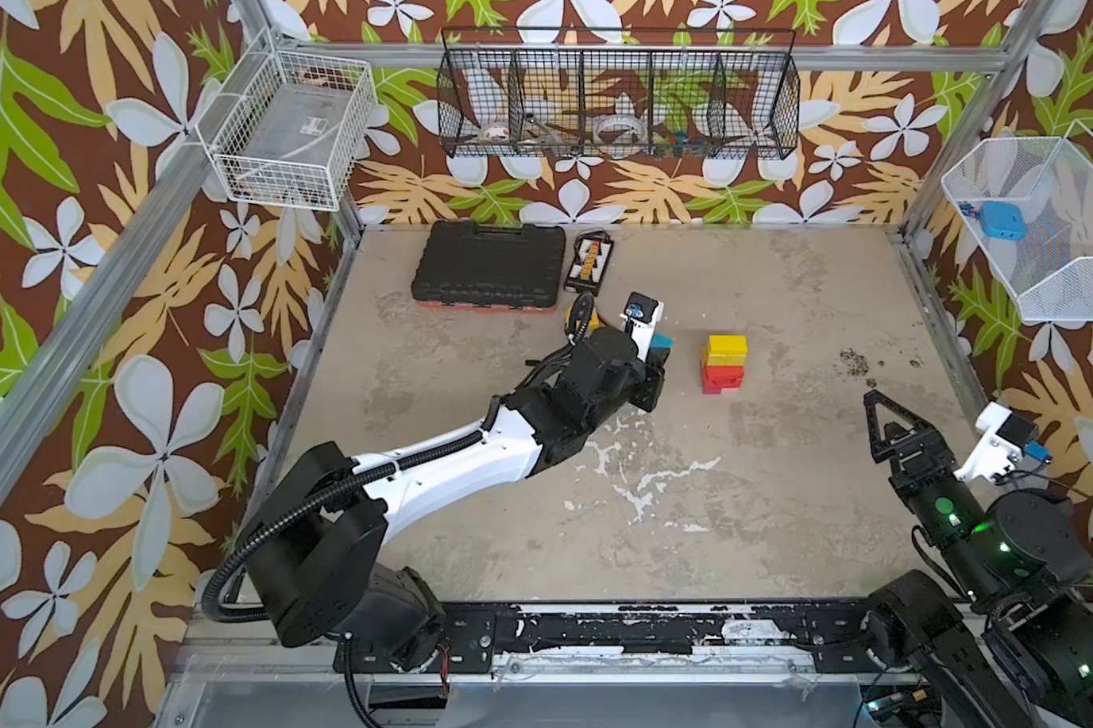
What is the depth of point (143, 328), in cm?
68.7
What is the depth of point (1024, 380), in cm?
92.9
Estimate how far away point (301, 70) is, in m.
0.95
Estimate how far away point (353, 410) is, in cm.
96.7
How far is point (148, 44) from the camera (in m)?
0.70
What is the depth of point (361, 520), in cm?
42.7
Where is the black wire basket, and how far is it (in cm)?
(583, 91), 98.7 cm
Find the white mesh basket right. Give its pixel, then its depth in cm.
(1072, 234), 83.0 cm
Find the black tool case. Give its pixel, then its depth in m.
(472, 266), 1.105 m
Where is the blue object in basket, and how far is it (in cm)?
(999, 218), 87.8 cm
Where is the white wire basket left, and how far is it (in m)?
(287, 128), 0.869 m
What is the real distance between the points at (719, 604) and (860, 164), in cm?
83.8
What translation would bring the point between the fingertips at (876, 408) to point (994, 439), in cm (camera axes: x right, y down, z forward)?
7.7, 1.3, -8.5
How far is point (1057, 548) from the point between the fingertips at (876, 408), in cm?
22.1
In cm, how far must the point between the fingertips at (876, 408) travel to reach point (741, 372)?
29.9
